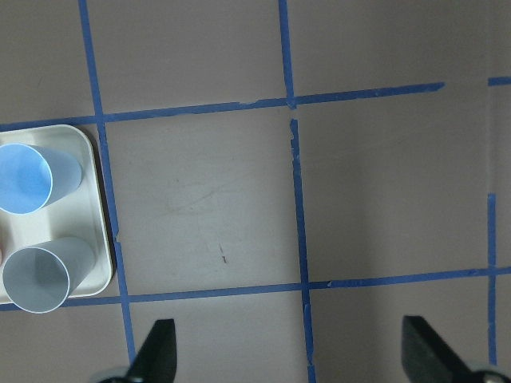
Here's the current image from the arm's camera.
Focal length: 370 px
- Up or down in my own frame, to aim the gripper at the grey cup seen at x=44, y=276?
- down
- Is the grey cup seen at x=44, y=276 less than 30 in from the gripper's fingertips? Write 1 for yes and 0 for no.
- 1
